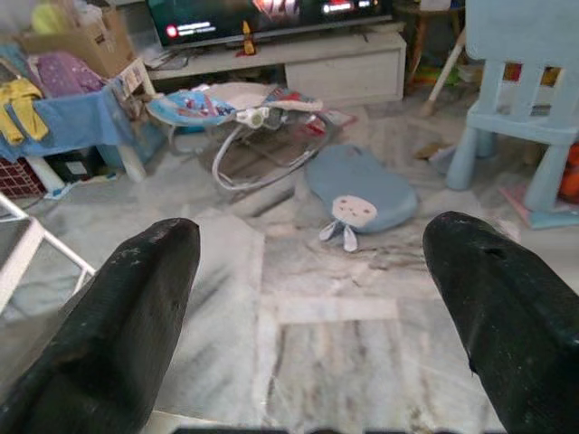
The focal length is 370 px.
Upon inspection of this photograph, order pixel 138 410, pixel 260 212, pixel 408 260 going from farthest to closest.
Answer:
pixel 260 212 > pixel 408 260 > pixel 138 410

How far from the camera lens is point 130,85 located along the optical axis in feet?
5.08

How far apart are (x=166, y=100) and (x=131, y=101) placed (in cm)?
26.5

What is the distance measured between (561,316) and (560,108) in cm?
113.8

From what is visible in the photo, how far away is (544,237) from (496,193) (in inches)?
8.46

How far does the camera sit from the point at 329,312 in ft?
3.21

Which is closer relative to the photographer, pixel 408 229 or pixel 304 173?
pixel 408 229

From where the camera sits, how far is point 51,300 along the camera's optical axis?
1.14 meters

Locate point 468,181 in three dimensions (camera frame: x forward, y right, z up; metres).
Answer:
(1.236, 0.597, 0.116)

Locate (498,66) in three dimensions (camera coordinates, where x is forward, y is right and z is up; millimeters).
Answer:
(969, 552, 397)

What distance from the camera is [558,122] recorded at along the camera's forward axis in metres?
0.97

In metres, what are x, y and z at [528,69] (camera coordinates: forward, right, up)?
(0.932, 0.607, 0.375)

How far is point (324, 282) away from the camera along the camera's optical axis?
1050 millimetres

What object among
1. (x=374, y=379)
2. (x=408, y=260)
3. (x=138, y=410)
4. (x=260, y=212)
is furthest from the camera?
(x=260, y=212)

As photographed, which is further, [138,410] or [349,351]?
[349,351]

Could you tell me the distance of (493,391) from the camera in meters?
0.07

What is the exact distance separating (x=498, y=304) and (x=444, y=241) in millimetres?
24

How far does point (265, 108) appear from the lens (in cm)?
129.0

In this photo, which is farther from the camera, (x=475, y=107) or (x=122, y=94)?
(x=122, y=94)

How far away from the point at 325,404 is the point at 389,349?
20.2 centimetres

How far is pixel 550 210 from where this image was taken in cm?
111.6

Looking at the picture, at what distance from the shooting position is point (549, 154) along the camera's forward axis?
1020 millimetres

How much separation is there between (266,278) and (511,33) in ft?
2.99
